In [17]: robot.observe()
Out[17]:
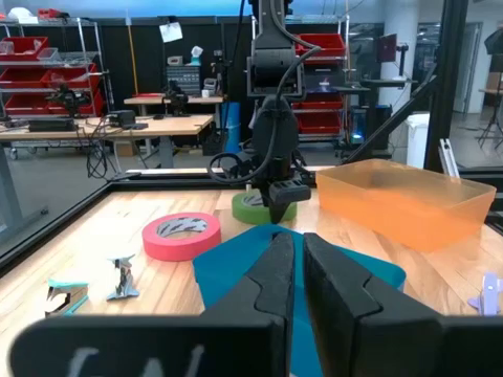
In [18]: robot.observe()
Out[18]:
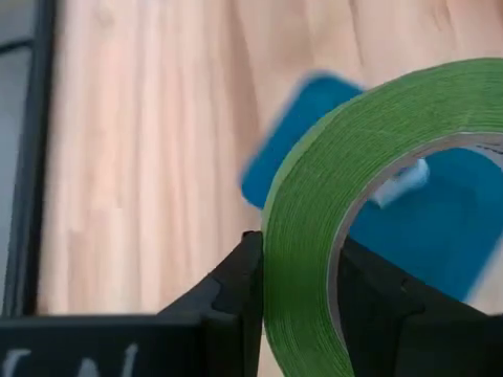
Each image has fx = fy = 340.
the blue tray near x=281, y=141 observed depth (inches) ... 11.3
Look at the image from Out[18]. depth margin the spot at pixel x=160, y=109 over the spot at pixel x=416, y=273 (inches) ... 4.7
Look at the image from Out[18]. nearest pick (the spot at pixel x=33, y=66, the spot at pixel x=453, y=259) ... spot at pixel x=453, y=259
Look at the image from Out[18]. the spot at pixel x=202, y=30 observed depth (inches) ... 16.2
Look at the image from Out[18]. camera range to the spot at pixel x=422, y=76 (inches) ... 3.4
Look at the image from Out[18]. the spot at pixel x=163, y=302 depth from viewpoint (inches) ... 13.6
